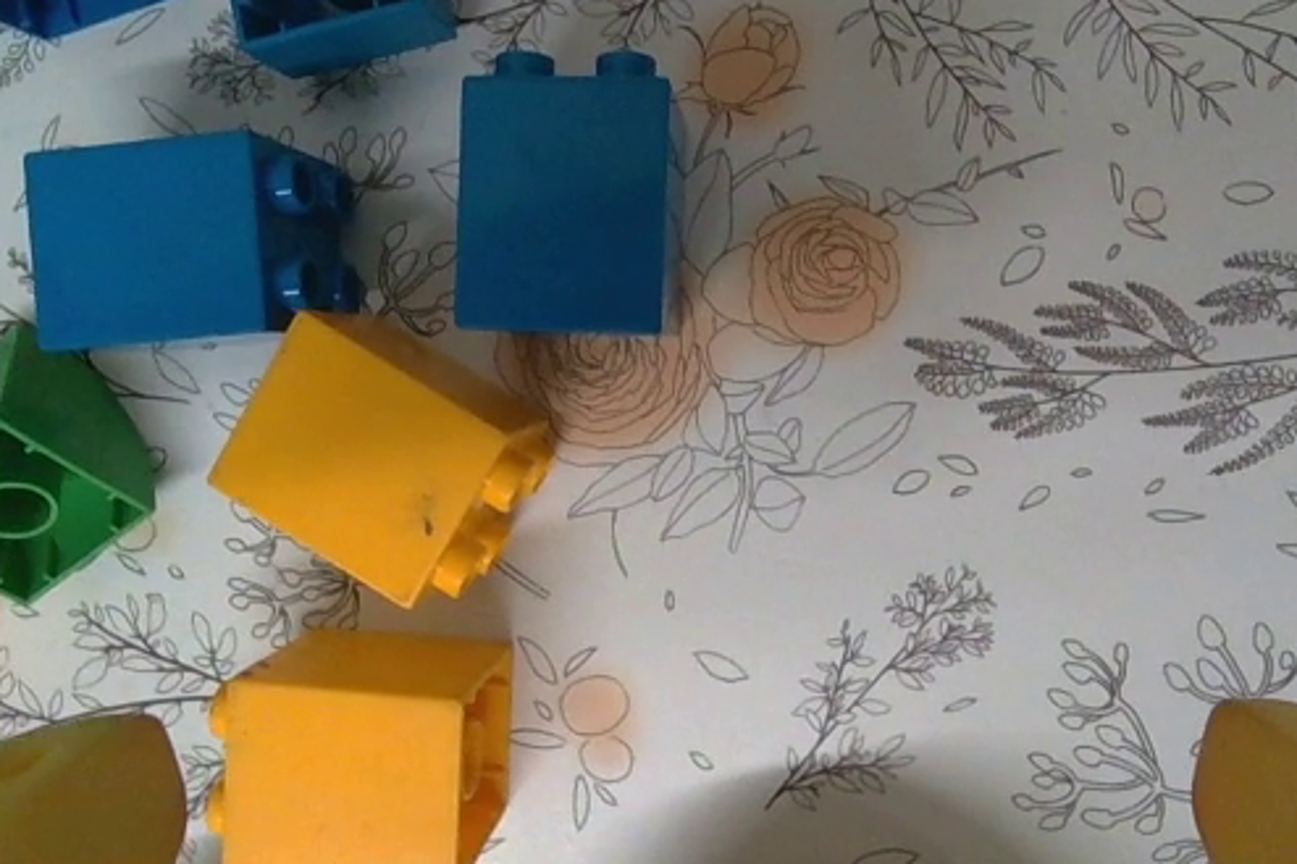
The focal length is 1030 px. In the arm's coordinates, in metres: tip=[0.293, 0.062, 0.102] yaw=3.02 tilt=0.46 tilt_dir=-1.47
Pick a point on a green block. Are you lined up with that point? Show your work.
Green block: at (14, 474)
Where the gripper would land: (739, 575)
Gap right in the image ≈ -0.122 m
Gap up in the image ≈ 0.020 m
Image right, in the arm's axes = (cos(yaw), sin(yaw)) = (cos(3.02), sin(3.02)) = (-0.993, 0.121)
Image up, in the arm's axes = (-sin(yaw), cos(yaw)) = (-0.121, -0.993)
Move = gap right · image right + gap up · image up = -0.122 · (-0.993, 0.121) + 0.020 · (-0.121, -0.993) = (0.119, -0.035) m
New position = tip + move = (0.293, 0.062) + (0.119, -0.035) = (0.412, 0.027) m
Length of the move = √(0.119² + (-0.035)²) = 0.124 m
Lined up (within 0.02 m)? 0.124 ≥ 0.02, so no
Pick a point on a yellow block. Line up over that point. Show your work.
Yellow block: at (374, 450)
Where the gripper would land: (739, 575)
Gap right in the image ≈ -0.053 m
Gap up in the image ≈ 0.025 m
Image right, in the arm's axes = (cos(yaw), sin(yaw)) = (cos(3.02), sin(3.02)) = (-0.993, 0.121)
Image up, in the arm's axes = (-sin(yaw), cos(yaw)) = (-0.121, -0.993)
Move = gap right · image right + gap up · image up = -0.053 · (-0.993, 0.121) + 0.025 · (-0.121, -0.993) = (0.050, -0.031) m
New position = tip + move = (0.293, 0.062) + (0.050, -0.031) = (0.343, 0.031) m
Length of the move = √(0.050² + (-0.031)²) = 0.059 m
Lined up before moving (within 0.02 m)? 0.059 ≥ 0.02, so no
